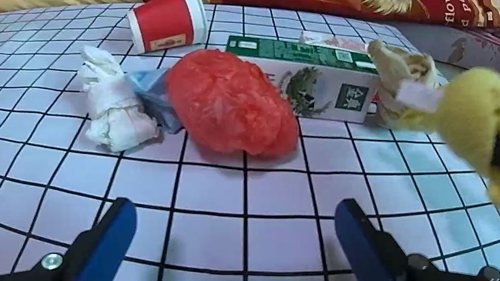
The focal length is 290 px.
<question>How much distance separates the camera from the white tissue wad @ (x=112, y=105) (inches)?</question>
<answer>around 8.0 in</answer>
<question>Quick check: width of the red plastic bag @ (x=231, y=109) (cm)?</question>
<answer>around 5.8 cm</answer>
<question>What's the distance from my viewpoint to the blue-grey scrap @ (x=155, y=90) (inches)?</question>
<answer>around 8.0 in</answer>
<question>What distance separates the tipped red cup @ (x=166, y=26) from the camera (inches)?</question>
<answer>around 11.6 in</answer>
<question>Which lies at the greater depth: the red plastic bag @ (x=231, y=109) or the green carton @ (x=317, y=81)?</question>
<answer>the green carton</answer>
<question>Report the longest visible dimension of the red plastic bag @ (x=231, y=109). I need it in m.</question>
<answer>around 0.082 m</answer>
